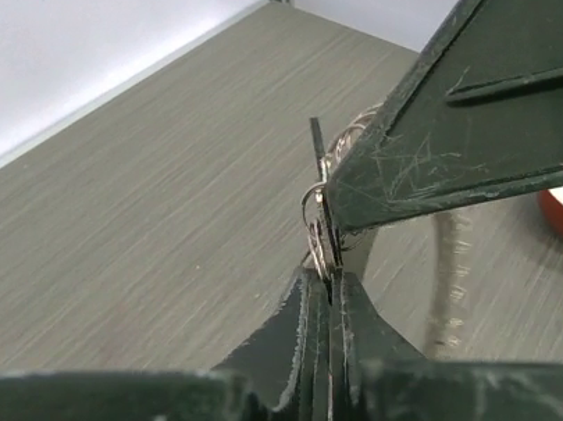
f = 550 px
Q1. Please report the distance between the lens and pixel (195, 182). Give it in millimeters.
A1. About 570 millimeters.

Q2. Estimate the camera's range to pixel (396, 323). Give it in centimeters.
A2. Its depth is about 44.0 centimeters.

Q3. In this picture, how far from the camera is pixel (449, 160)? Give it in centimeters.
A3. About 11.7 centimeters.

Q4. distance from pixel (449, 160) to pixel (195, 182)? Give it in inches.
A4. Around 18.5 inches, point to point.

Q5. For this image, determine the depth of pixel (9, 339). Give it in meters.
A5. Maybe 0.462 meters.

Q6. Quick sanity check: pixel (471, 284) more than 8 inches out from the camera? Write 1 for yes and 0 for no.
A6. 1

